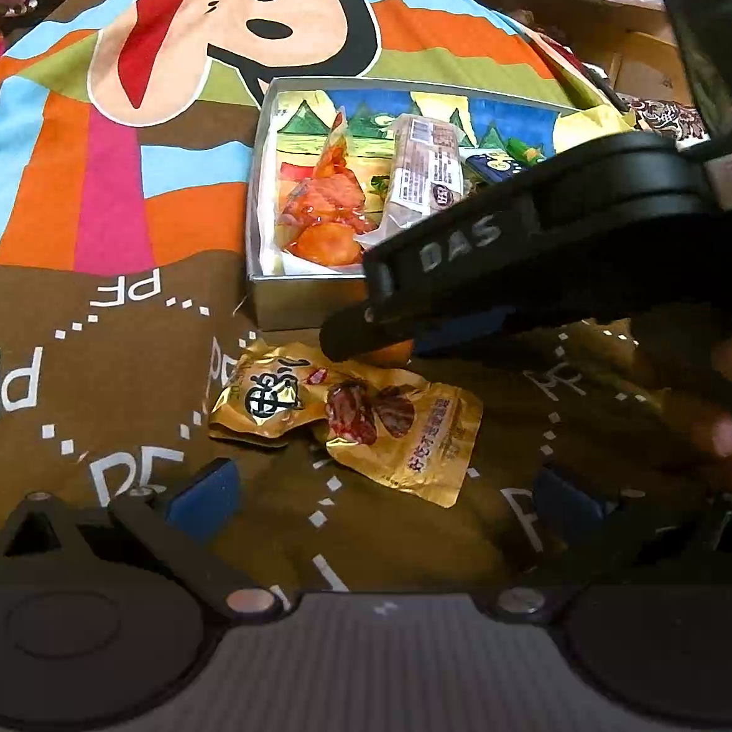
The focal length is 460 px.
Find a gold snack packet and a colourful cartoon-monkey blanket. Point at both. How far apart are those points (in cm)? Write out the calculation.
Gold snack packet: pixel (405, 430), depth ≈ 16.5 cm
Colourful cartoon-monkey blanket: pixel (66, 166), depth ≈ 21.1 cm
Offset across the image ≈ 24.4 cm
Depth offset = 21.1 - 16.5 = 4.6 cm
Distance = sqrt(offset across the image^2 + depth offset^2) = sqrt(24.4^2 + 4.6^2) = 24.8 cm
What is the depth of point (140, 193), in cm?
23.5
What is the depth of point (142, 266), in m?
0.19
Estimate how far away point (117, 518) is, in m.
0.08
